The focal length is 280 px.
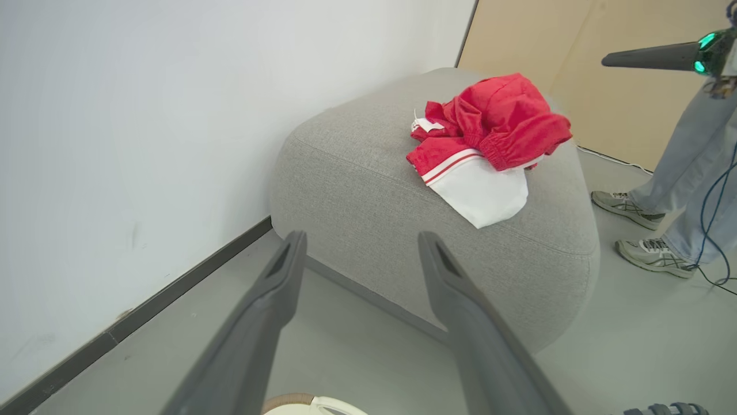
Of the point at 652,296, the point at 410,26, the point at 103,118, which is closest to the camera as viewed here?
the point at 103,118

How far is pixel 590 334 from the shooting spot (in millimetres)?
618

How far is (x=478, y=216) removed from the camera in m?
0.366

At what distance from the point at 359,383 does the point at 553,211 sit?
1.335 ft

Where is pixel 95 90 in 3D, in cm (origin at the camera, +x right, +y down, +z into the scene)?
(-30.4, -12.0, 29.9)

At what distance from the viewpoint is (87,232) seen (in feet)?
1.153

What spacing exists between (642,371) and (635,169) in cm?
127.6

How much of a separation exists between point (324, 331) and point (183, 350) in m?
0.238

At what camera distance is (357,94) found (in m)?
0.834

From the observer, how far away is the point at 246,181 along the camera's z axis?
58.5 cm

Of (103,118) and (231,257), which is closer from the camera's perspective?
(103,118)

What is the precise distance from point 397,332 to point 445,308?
0.528m

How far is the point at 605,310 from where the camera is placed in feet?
2.220

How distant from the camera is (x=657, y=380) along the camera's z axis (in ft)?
1.778

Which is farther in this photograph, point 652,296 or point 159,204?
point 652,296

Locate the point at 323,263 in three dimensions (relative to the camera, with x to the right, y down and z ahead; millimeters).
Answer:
(-81, 123, 521)

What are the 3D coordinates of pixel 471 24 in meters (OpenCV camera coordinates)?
(0.568, -0.947, 1.512)

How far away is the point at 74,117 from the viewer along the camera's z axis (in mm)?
293

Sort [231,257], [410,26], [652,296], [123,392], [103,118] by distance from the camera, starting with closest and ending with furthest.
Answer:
[103,118], [123,392], [231,257], [652,296], [410,26]

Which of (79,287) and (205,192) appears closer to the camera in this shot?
(79,287)

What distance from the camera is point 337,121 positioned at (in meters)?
0.491

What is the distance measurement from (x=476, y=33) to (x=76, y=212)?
5.817ft

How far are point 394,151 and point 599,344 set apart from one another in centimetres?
64.0
